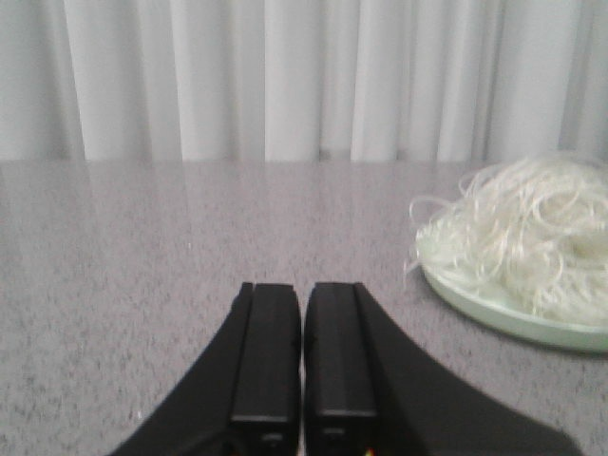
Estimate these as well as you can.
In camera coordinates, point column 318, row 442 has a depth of 7.6 centimeters.
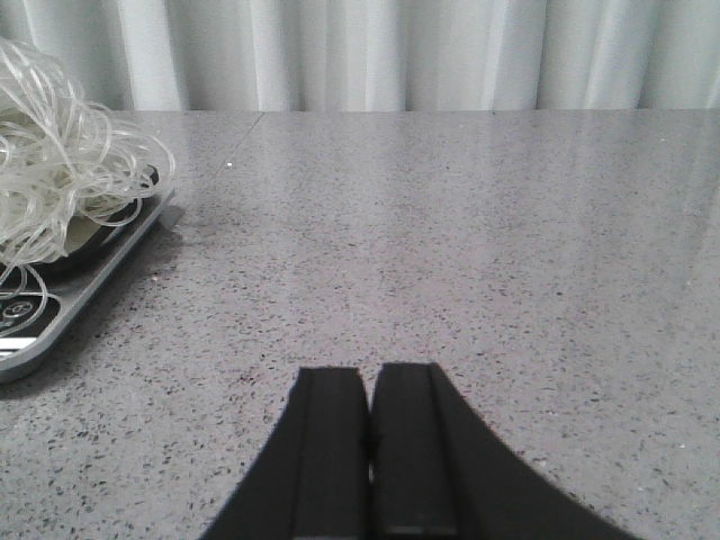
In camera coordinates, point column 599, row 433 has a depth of 21.3 centimeters.
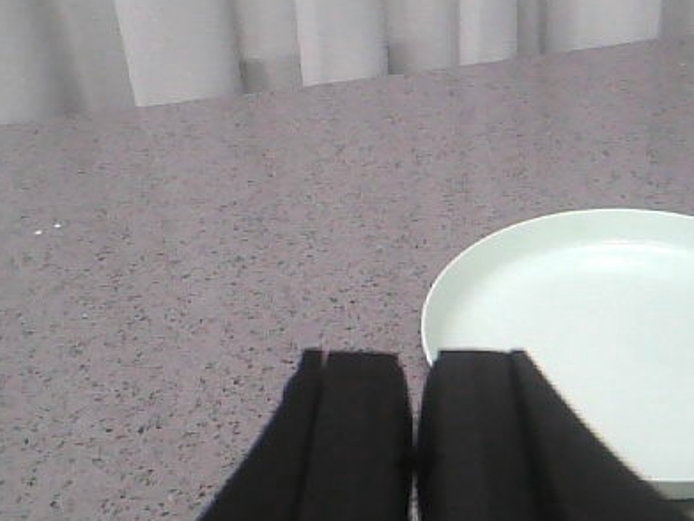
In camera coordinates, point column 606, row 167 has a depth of 52.5 centimeters.
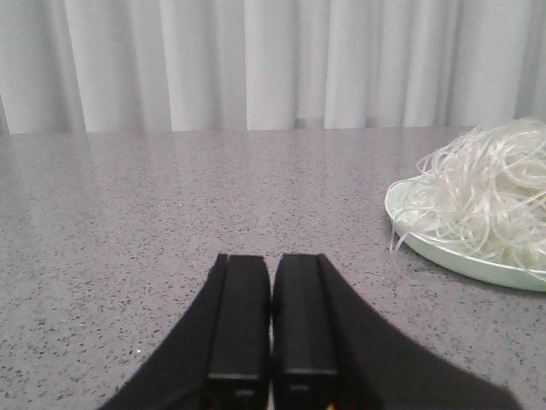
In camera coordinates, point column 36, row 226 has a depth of 38.3 centimeters.
